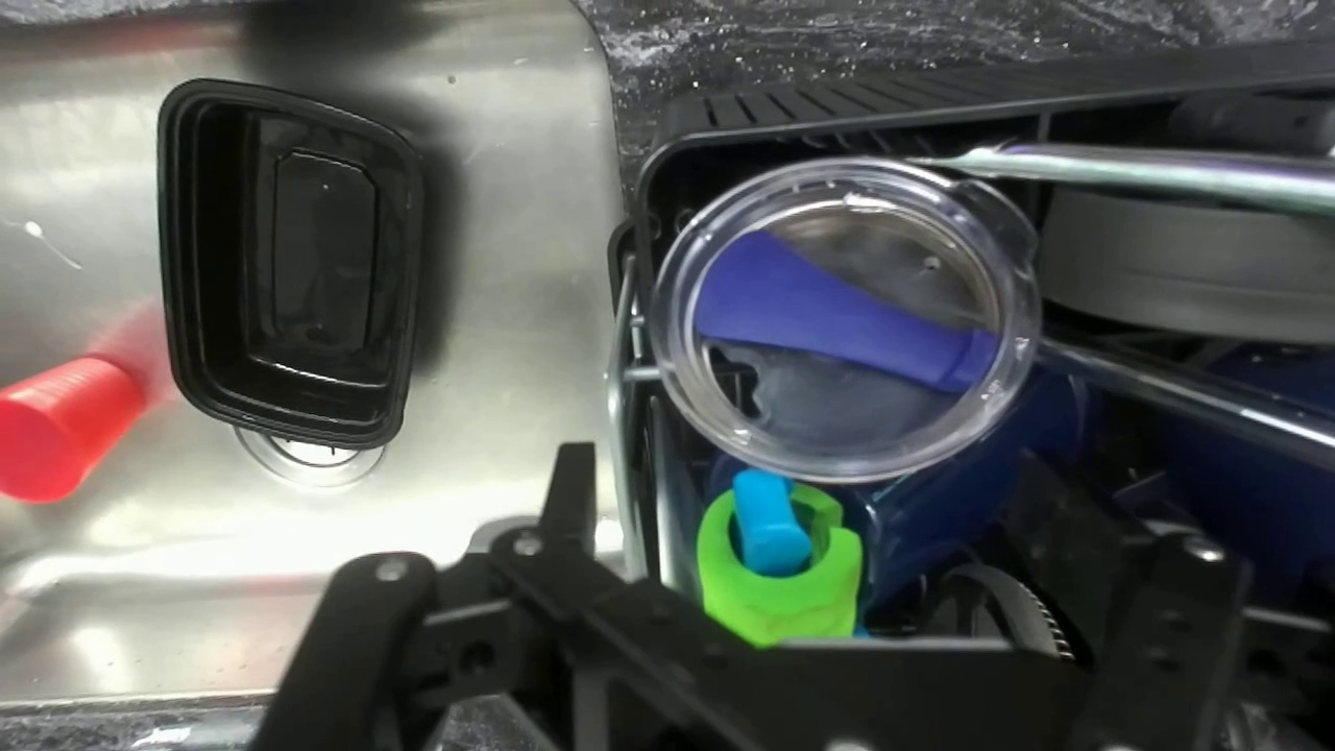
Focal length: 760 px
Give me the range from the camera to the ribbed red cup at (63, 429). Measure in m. It's 0.487 m away.
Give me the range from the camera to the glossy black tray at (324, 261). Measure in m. It's 0.516 m away.
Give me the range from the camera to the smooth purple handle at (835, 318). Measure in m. It's 0.183 m away.
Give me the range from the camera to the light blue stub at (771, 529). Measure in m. It's 0.161 m away.
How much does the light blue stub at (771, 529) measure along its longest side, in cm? It comes to about 2.3 cm.
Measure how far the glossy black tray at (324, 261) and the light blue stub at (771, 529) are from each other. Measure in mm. Just about 450 mm.
